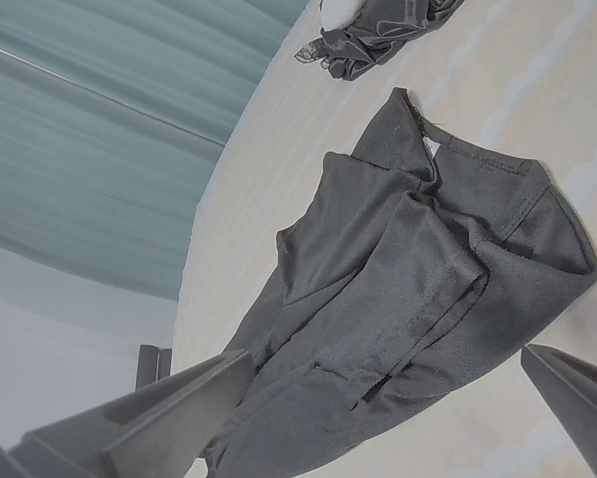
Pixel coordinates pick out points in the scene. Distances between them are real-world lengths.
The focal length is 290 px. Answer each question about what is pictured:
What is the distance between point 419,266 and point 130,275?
104.69 inches

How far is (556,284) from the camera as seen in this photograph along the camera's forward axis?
92 millimetres

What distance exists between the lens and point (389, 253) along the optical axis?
188mm

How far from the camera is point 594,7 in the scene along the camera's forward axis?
8.3cm

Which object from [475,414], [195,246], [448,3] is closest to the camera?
[475,414]

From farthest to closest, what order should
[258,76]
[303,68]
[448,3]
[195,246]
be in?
[258,76]
[195,246]
[303,68]
[448,3]

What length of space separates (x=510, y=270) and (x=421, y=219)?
6.4 centimetres

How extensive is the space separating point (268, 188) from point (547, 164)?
0.460 metres

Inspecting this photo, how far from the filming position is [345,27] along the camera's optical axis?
0.336 m

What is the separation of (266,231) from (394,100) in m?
0.298

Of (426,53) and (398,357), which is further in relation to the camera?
(426,53)

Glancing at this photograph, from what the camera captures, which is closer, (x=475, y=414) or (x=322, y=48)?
(x=475, y=414)

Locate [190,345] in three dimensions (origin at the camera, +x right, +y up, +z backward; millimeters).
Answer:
(-318, -303, -835)

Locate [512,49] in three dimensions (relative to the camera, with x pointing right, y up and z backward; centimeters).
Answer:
(14.4, 13.4, -14.0)

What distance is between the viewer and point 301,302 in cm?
28.3

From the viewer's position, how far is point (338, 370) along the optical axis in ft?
0.691

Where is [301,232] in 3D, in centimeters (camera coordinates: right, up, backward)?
(0.3, 0.7, -32.7)

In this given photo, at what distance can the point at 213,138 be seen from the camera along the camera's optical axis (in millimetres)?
1724

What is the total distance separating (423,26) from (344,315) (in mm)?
285

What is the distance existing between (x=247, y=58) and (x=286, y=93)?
3.347 feet

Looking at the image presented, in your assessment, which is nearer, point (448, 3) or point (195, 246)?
point (448, 3)

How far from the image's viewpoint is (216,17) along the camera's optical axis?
126.9 centimetres

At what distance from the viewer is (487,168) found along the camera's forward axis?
5.70 inches
